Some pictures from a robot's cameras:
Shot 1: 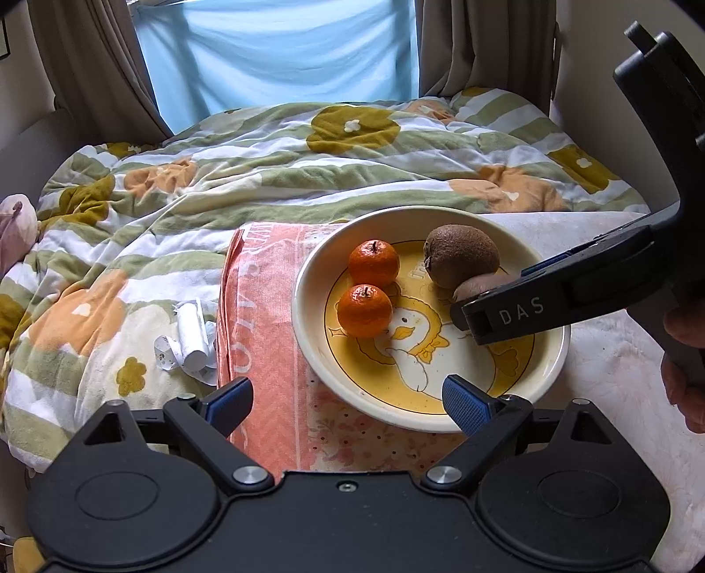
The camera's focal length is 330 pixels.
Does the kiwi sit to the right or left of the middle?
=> right
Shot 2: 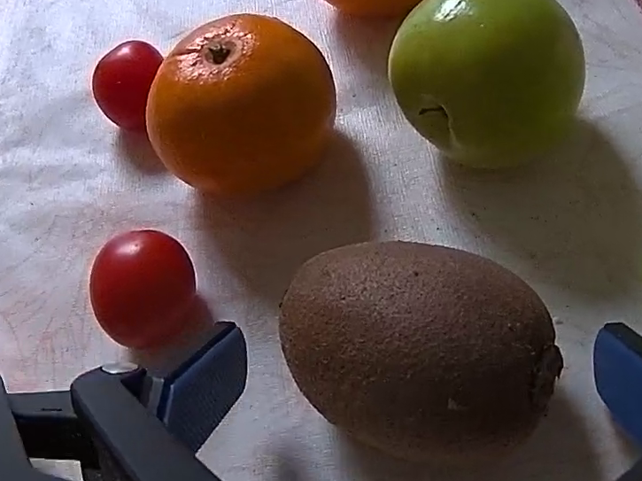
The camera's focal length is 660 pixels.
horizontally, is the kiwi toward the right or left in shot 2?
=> right
